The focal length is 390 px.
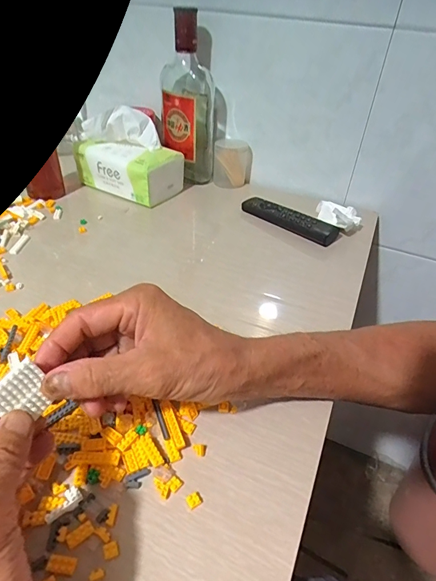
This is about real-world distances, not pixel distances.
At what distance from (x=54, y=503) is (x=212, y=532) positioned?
0.338 feet

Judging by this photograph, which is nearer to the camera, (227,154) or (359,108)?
(359,108)

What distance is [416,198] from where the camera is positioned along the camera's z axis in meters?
0.603

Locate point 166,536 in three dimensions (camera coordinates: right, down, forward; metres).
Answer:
(-0.032, 0.154, 0.240)

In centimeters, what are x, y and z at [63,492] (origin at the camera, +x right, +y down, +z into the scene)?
(-10.2, 13.4, 25.6)

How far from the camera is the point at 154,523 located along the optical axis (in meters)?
0.246

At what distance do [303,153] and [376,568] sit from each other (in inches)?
31.58

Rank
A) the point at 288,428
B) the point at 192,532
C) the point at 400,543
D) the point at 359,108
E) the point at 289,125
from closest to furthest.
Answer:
1. the point at 192,532
2. the point at 288,428
3. the point at 359,108
4. the point at 289,125
5. the point at 400,543

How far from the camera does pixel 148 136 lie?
591 mm

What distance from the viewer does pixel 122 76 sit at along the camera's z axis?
67.1cm

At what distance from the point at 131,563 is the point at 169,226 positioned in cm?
41.2

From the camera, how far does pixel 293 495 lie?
26.4 cm

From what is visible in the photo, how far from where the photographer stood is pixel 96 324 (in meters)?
0.255

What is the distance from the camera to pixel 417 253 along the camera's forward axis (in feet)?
2.096

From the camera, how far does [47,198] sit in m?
0.597

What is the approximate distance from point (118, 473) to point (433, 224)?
589mm

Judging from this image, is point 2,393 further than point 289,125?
No

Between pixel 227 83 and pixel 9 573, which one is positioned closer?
pixel 9 573

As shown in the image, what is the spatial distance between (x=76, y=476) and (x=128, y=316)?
0.382 ft

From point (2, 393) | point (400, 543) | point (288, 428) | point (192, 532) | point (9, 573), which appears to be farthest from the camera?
point (400, 543)

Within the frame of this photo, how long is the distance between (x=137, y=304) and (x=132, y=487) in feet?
0.408

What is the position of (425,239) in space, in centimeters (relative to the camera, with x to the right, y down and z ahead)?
(33.5, -8.3, 62.3)

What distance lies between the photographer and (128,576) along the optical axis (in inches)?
8.79
